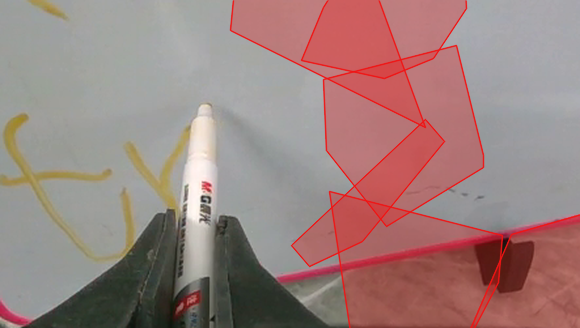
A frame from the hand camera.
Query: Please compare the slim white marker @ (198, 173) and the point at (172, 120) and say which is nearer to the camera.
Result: slim white marker @ (198, 173)
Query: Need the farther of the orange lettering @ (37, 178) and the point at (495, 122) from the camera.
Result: point at (495, 122)
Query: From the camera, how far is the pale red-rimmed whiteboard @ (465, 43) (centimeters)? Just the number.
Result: 20.6
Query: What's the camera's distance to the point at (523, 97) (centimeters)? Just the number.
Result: 23.4
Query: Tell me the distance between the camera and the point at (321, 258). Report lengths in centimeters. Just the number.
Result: 28.5
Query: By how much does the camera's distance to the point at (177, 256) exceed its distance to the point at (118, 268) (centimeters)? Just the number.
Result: 3.0
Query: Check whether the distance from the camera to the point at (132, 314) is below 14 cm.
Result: yes
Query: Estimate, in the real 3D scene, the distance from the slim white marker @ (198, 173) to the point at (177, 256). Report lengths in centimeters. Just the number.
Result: 3.3
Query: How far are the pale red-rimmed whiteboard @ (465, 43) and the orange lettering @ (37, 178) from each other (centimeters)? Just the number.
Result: 16.0
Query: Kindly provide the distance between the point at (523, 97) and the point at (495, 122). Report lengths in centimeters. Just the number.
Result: 1.4
